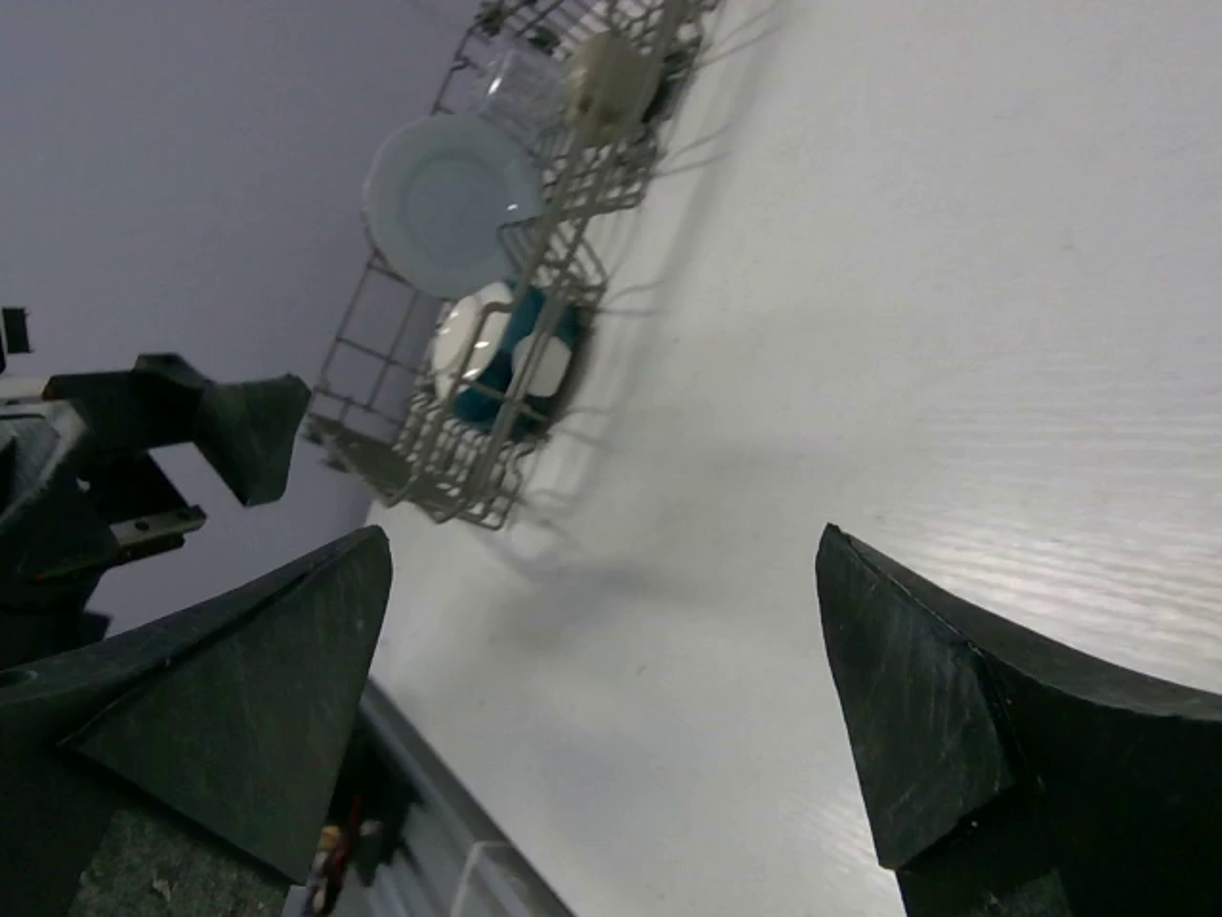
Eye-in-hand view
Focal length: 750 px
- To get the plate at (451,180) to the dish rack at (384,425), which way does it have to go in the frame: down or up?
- Down
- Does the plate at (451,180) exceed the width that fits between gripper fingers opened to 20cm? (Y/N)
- N
